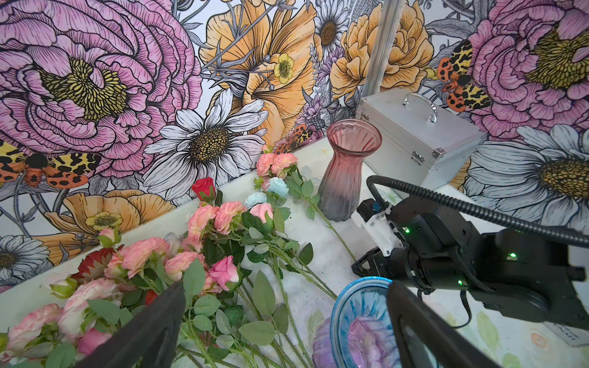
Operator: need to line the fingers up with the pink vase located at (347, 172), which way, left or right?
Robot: right
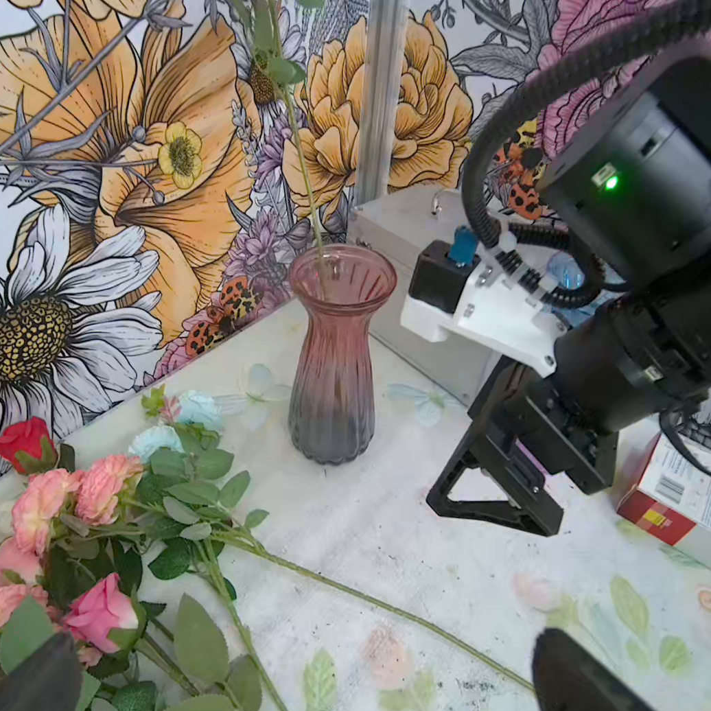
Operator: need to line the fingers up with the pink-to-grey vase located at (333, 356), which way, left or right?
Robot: right
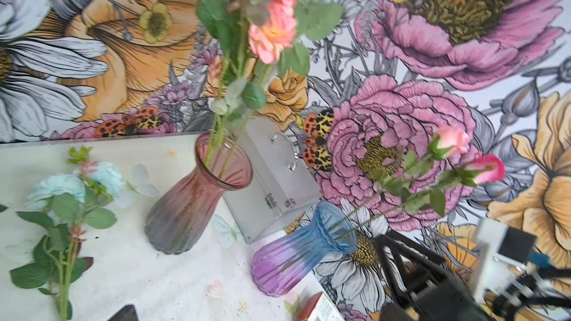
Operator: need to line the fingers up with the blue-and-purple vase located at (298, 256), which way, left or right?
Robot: right
